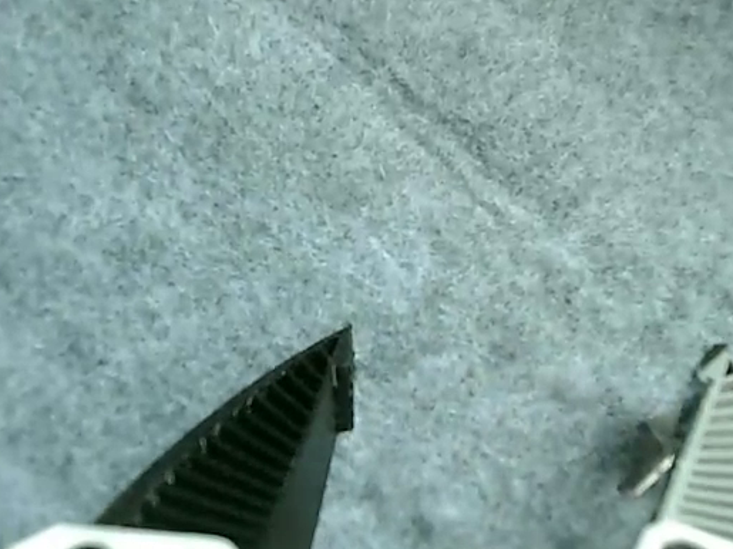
- the camera and the loose two-prong plug at pixel (659, 441) less than 20 cm apart?
- yes
- Camera distance of the point at (422, 113) in cm?
- Its depth is about 13.1 cm.
- The point at (143, 93) is how far from the camera in cm?
- It's roughly 12.5 cm from the lens.
- How far away from the viewer does the point at (273, 263) sit in cm?
- Its depth is about 11.9 cm.
- How far does the point at (410, 147) lie from the point of view of this shot in cm?
- About 12.7 cm.
- the camera and the point at (365, 39) less than 30 cm apart?
- yes
